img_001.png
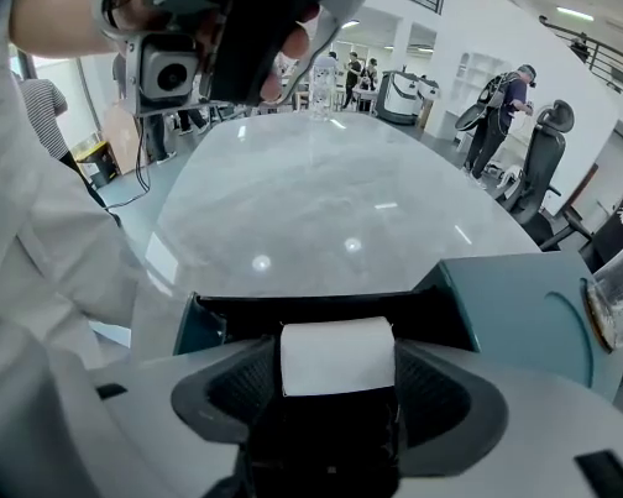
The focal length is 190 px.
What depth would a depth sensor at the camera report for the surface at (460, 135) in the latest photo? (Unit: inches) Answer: 110.1 inches.
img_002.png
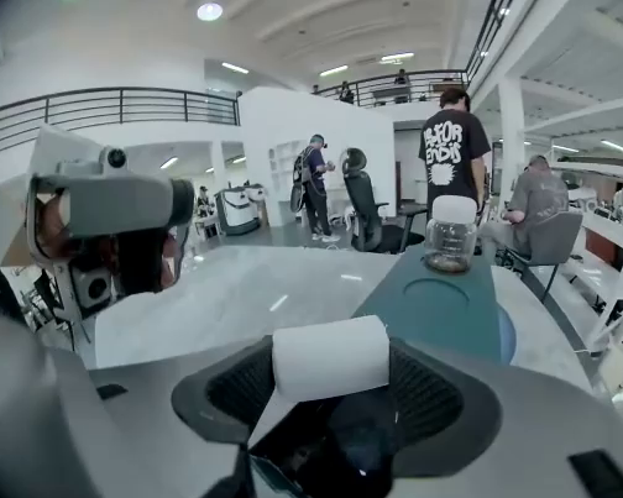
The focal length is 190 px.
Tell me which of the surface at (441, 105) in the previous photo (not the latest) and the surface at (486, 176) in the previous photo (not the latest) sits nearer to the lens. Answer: The surface at (486, 176) in the previous photo (not the latest).
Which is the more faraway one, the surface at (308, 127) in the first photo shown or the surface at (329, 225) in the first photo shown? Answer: The surface at (308, 127) in the first photo shown.
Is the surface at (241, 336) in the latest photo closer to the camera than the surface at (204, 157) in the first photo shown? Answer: Yep.
